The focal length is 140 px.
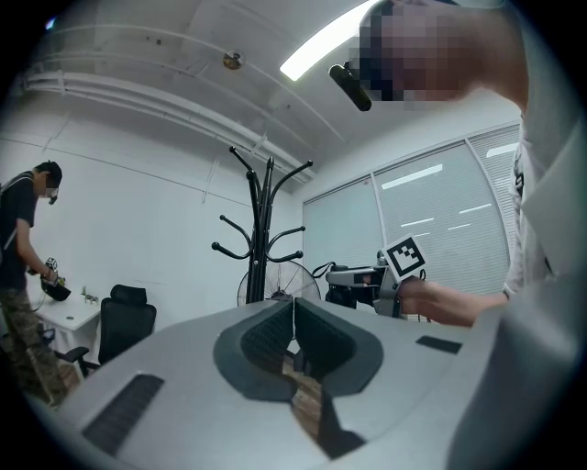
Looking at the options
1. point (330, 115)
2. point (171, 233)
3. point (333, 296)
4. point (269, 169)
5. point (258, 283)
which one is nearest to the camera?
point (333, 296)

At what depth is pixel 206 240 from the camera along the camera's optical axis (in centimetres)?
136.3

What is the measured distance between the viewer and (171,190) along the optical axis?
1.167m

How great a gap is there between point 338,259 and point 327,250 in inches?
7.29

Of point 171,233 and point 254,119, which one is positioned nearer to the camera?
point 171,233

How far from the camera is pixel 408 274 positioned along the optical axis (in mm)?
181

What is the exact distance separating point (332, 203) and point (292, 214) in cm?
71.9

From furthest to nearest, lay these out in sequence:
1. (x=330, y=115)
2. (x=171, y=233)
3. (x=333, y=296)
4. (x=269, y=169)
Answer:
(x=330, y=115) → (x=171, y=233) → (x=269, y=169) → (x=333, y=296)

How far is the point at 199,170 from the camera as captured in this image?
140.9 cm

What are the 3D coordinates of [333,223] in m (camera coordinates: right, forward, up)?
(0.491, 1.642, 0.122)

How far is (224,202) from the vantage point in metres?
1.576

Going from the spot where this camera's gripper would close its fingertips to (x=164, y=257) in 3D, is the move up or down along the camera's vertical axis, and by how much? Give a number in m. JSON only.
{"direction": "down", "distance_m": 0.179}

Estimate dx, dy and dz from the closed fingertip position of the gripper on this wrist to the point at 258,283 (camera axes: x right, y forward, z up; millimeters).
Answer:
(-107, 265, -88)

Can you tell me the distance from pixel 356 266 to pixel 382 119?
1950mm

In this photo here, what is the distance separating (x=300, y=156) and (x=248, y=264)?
2034 millimetres

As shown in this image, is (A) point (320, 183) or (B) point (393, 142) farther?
(A) point (320, 183)

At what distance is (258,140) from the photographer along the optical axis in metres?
1.390

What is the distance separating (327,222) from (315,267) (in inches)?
23.01

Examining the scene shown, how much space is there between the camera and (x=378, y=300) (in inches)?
8.64

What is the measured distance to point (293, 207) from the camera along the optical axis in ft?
7.355

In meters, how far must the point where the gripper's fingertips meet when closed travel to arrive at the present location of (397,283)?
0.182

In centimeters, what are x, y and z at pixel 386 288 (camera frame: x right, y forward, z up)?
(15.6, 19.7, -9.3)

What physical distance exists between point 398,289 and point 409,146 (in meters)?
1.748

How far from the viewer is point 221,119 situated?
1088 millimetres

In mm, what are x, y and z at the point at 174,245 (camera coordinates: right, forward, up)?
(-1179, 1133, -120)

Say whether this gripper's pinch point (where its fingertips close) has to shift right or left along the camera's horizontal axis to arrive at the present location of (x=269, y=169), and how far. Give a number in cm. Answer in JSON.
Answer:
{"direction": "left", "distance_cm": 9.9}

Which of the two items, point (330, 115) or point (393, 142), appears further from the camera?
point (330, 115)
